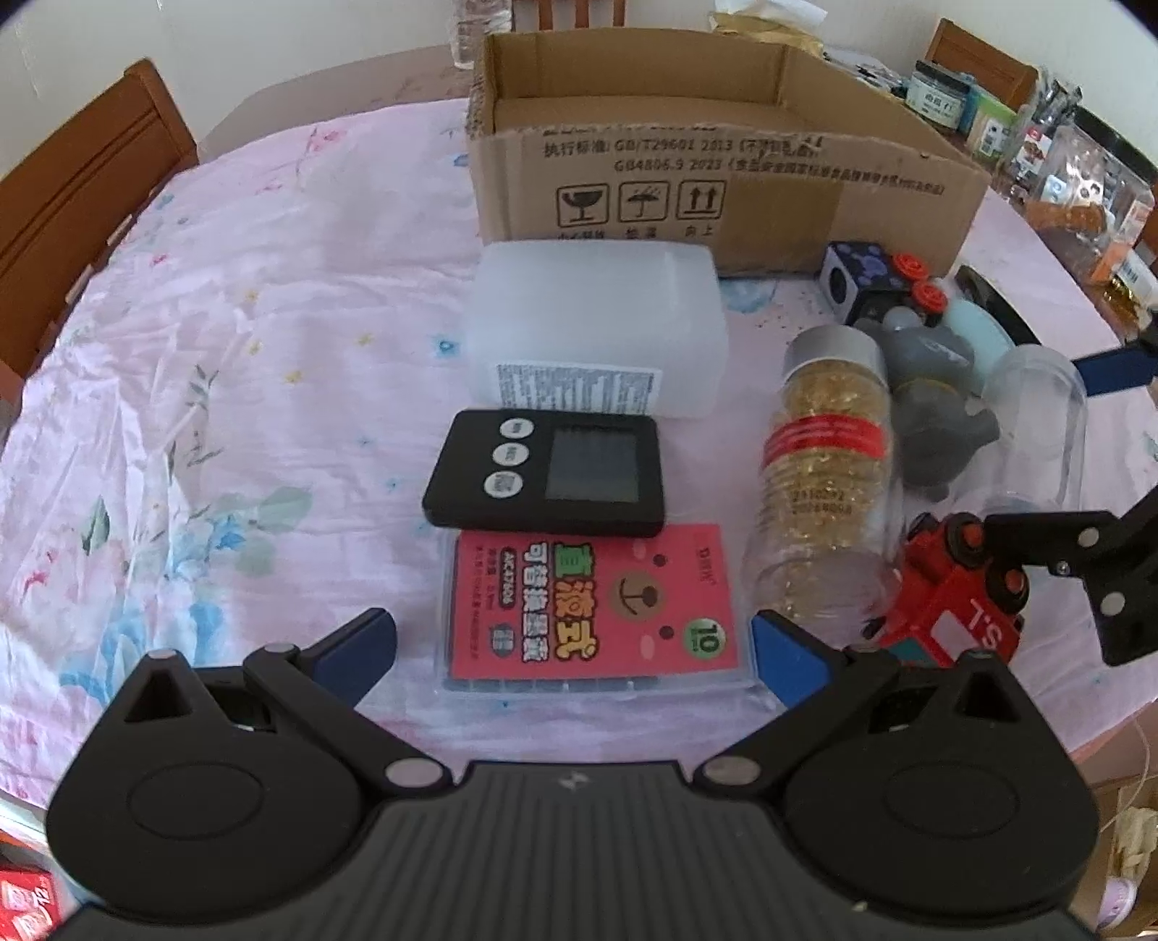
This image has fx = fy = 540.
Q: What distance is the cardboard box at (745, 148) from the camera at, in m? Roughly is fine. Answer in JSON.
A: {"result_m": 0.17}
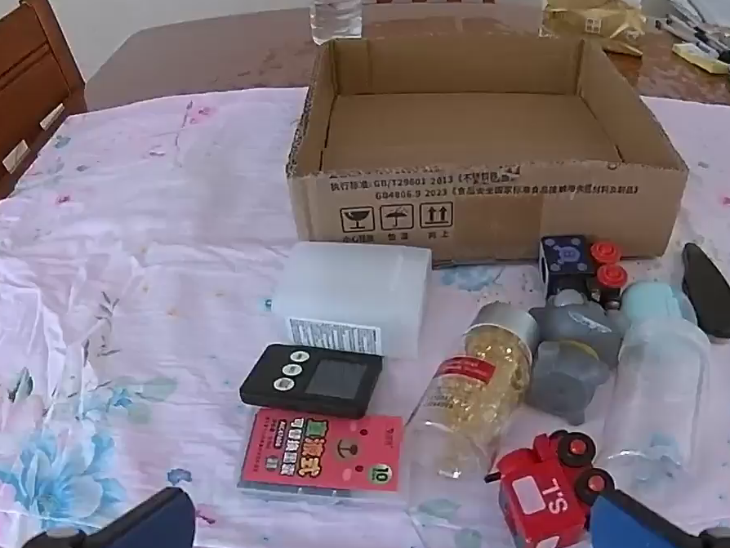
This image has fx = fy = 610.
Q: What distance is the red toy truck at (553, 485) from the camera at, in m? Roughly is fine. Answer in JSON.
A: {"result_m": 0.27}
